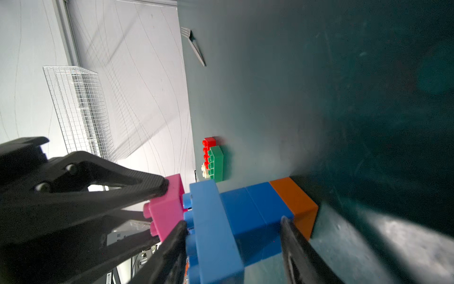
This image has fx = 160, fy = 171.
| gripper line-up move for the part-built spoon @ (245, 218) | Right by 1.0 centimeters, up by 0.9 centimeters |
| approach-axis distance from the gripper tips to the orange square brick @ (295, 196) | 1.8 centimeters |
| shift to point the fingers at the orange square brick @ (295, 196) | Right by 4.4 centimeters, up by 0.9 centimeters |
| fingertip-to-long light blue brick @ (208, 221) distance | 2.0 centimeters |
